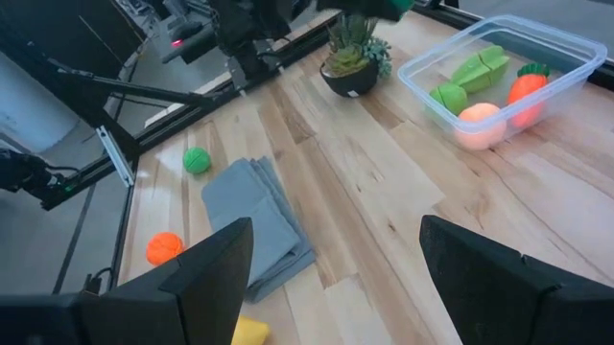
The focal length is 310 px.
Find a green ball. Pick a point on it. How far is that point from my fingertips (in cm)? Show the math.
Where the fingertips would meet: at (339, 226), depth ≈ 10.9 cm
Green ball: at (197, 158), depth ≈ 58.6 cm
Ahead = object depth − fingertip depth = 58.6 − 10.9 = 47.7 cm
Right of the fingertips ≈ -22.1 cm
Down from the fingertips ≈ -4.7 cm
Total distance = √(ahead² + right² + down²) = √(47.7² + (-22.1)² + (-4.7)²) = 52.8 cm
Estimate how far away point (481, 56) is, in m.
0.43
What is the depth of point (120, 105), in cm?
355.5
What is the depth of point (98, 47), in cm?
412.6
